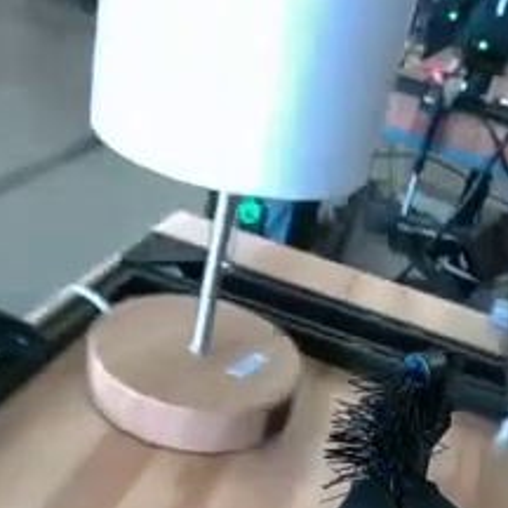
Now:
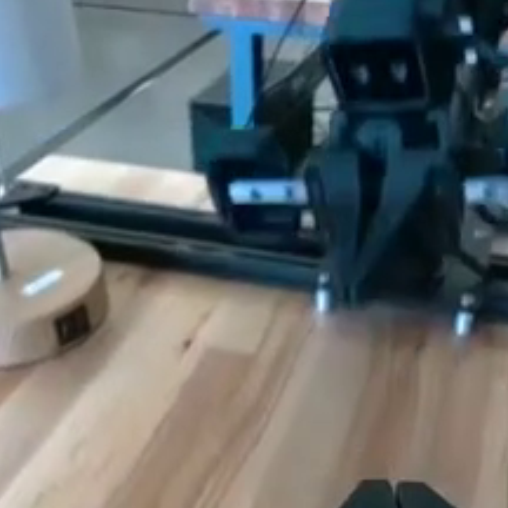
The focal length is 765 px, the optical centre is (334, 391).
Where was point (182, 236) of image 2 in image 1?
[351, 333]
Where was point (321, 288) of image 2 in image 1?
out of view
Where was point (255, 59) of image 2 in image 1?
hidden
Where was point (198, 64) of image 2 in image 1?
hidden
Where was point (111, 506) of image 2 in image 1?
out of view
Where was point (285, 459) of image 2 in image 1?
out of view
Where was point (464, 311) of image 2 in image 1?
out of view
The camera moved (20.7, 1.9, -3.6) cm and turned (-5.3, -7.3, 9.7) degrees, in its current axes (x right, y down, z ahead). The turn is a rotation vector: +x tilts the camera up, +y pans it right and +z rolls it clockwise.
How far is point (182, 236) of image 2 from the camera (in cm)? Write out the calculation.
Same point in image 1: (351, 333)
Lens distortion: small
Corrected for the turn = (351, 333) rotated by (5.3, 7.3, -9.7) degrees = (433, 250)
Disparity in x = 433 - 182 = 251 px
Pixels from centre = 433 - 334 = 99 px
Depth = (focal length × move right - pixels from centre × move ahead) / disparity = (765 × 20.7 - 99 × (-3.6)) / 251 = (15835.5 - (-356.4)) / 251 = 16191.9 / 251 = 64.5 cm
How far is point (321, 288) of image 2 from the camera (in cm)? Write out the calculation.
Same point in image 1: out of view, so can't triangulate
Estimated depth ≈ 58.4 cm
